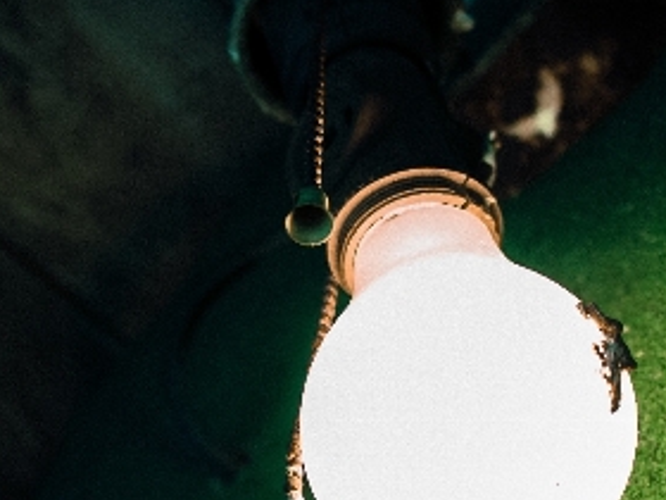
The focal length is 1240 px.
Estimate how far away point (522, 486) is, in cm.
21.3
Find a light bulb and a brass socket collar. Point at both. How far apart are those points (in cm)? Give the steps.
Light bulb: at (462, 413), depth ≈ 21.1 cm
Brass socket collar: at (403, 196), depth ≈ 26.1 cm
Offset across the image ≈ 4.1 cm
Depth offset = 26.1 − 21.1 = 5.0 cm
Straight-line distance = √(offset across the image² + depth offset²) = √(4.1² + 5.0²) = 6.5 cm
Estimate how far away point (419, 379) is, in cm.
21.6
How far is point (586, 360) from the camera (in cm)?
21.8
